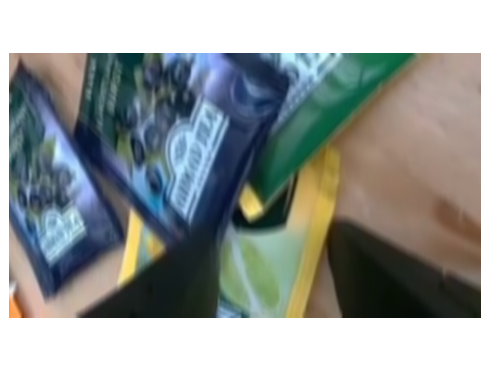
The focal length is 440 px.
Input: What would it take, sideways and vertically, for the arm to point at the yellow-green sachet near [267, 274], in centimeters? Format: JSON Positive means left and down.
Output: {"left_cm": 0.4, "down_cm": 0.8}
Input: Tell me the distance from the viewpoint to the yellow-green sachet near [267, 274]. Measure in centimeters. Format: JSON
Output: {"answer_cm": 10.9}
